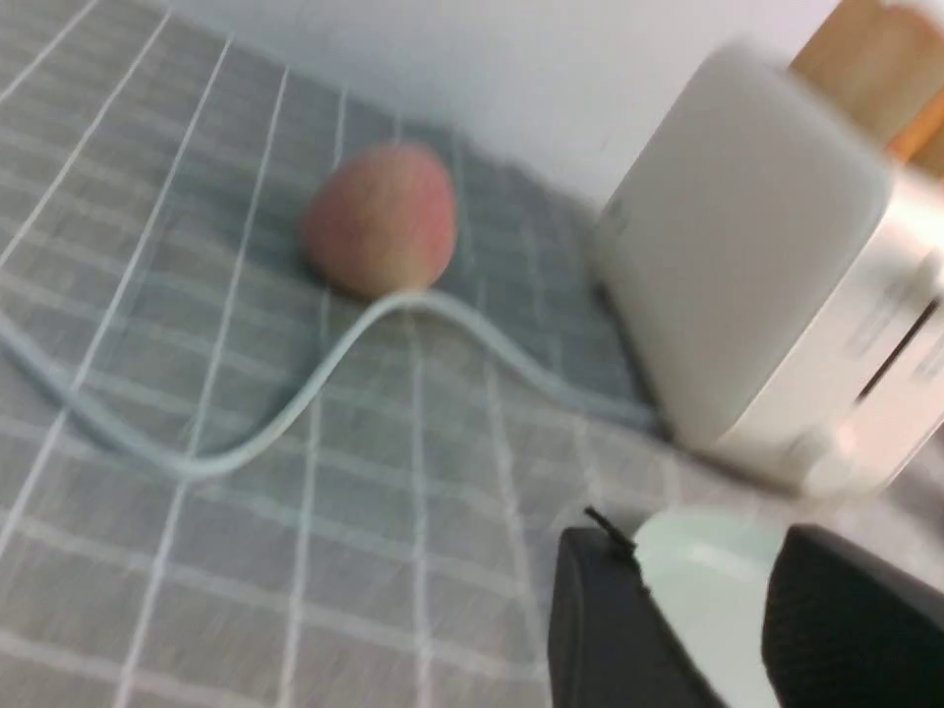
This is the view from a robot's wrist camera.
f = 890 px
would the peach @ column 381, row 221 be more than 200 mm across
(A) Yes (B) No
(B)
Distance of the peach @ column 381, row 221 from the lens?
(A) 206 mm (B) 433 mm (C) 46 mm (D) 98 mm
(B)
